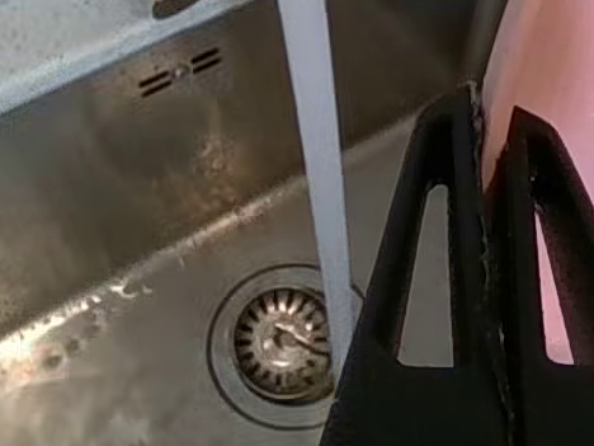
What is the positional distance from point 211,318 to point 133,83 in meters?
0.21

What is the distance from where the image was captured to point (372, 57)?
58.6 centimetres

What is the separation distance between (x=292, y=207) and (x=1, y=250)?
22.1cm

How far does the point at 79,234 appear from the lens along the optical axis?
0.56m

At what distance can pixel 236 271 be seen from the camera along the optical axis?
64.1 centimetres

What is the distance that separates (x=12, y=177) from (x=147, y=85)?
3.51 inches

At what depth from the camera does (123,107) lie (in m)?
0.49

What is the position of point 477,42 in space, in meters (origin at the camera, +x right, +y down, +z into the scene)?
(0.143, -0.142, 0.638)

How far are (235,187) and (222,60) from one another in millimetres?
141

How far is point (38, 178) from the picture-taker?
49.5 centimetres

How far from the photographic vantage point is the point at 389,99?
648mm

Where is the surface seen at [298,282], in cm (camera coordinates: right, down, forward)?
(0.3, 4.4, 63.8)

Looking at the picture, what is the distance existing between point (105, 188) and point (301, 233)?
17.1 cm

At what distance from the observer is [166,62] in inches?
18.84

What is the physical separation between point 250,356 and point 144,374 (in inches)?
2.91

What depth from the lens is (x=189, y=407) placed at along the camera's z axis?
1.957ft

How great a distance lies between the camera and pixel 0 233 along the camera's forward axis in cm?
51.6

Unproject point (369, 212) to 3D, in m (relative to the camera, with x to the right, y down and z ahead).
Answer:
(0.059, -0.008, 0.659)
